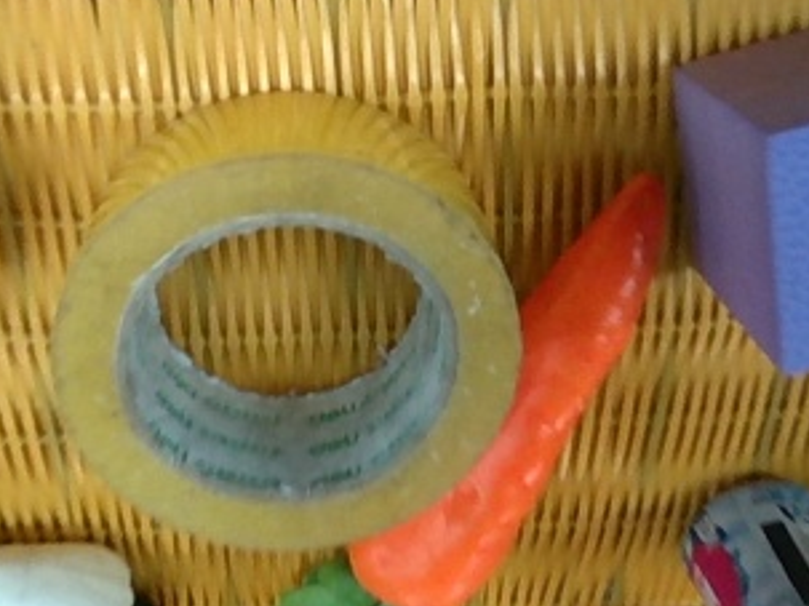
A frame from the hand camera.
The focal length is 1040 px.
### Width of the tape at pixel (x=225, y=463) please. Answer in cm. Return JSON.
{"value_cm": 10.7}

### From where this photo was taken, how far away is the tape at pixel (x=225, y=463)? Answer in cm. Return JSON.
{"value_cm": 27.3}

